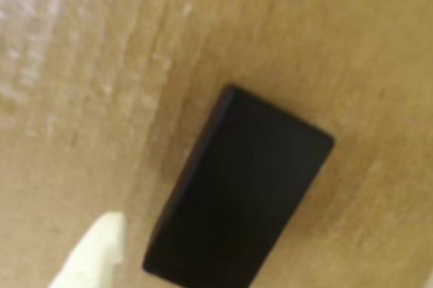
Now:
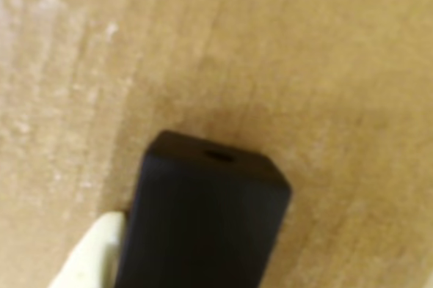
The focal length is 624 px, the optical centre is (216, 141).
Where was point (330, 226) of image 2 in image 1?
[354, 183]
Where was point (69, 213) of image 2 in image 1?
[138, 165]
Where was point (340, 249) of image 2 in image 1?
[360, 204]
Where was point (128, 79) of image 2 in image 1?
[197, 52]
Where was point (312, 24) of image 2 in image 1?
[349, 12]
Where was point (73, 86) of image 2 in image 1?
[152, 55]
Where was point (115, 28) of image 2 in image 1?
[190, 8]
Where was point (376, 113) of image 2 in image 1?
[397, 88]
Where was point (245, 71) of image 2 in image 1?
[293, 48]
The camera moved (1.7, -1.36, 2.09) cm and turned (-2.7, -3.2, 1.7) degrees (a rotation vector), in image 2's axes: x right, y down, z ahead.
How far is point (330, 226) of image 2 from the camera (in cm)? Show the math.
Same point in image 1: (354, 183)
Lens distortion: small
Without the rotation = (354, 183) rotated by (2.7, 3.2, -1.7) degrees = (392, 149)
Disparity in y = 149 − 226 = -77 px
Pixels from centre = 149 − 141 = 8 px
Depth = (focal length × move down − pixels from centre × move ahead) ÷ disparity = (624 × (-1.36) − 8 × 2.09) ÷ (-77) = (-848.64 − 16.72) ÷ (-77) = -865.36 ÷ (-77) = 11.2 cm
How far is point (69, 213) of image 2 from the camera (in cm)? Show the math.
Same point in image 1: (138, 165)
Lens distortion: small
Without the rotation = (138, 165) rotated by (2.7, 3.2, -1.7) degrees = (174, 137)
Disparity in x = 174 − 69 = 105 px
Pixels from centre = 174 − 216 = -42 px
Depth = (focal length × move right − pixels from centre × move ahead) ÷ disparity = (624 × 1.7 − (-42) × 2.09) ÷ 105 = (1060.8 − (-87.78)) ÷ 105 = 1148.58 ÷ 105 = 10.9 cm
